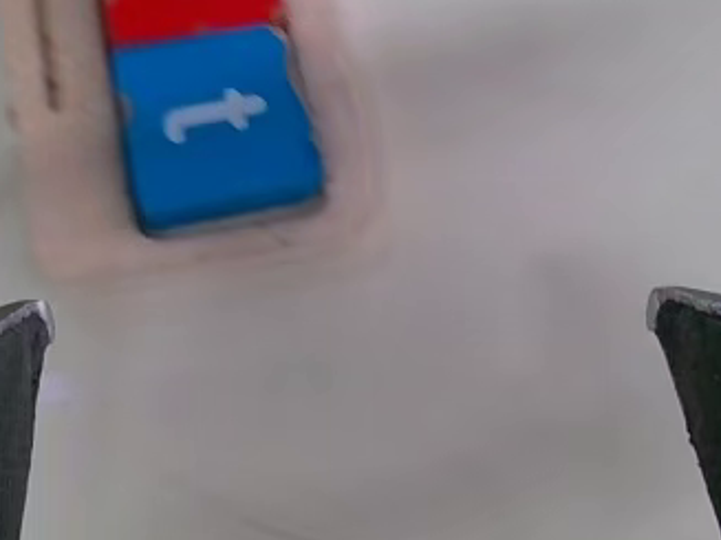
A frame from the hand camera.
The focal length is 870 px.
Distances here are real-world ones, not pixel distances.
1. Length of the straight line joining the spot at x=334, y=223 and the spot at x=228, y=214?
1.8 centimetres.
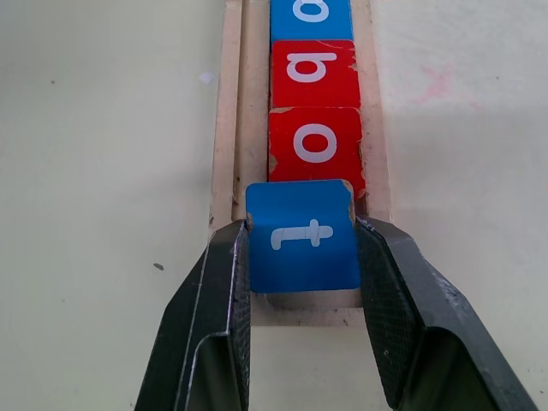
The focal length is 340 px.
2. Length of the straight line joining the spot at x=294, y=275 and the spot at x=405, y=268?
3.5 centimetres.
